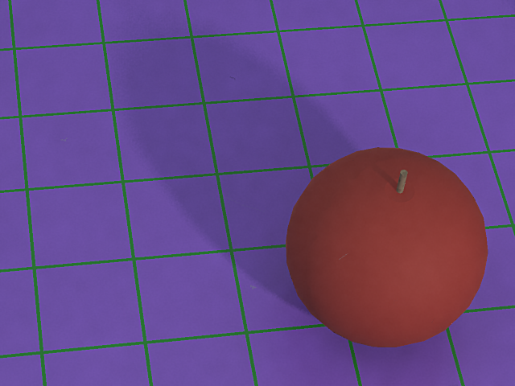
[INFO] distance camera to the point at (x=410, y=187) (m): 0.55
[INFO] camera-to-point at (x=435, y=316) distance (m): 0.55
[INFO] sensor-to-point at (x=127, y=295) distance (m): 0.59
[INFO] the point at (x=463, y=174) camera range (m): 0.64
